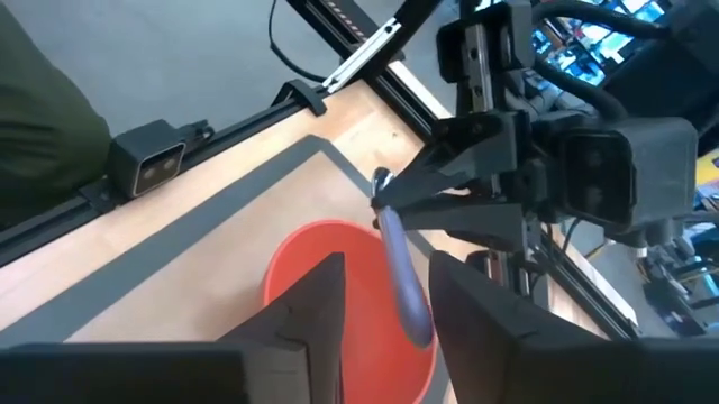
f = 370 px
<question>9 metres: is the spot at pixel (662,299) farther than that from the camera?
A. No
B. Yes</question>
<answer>A. No</answer>
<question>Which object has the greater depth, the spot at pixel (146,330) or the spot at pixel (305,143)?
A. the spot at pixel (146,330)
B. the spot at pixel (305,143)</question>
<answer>B. the spot at pixel (305,143)</answer>
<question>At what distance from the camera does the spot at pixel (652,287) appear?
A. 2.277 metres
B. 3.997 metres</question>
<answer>B. 3.997 metres</answer>
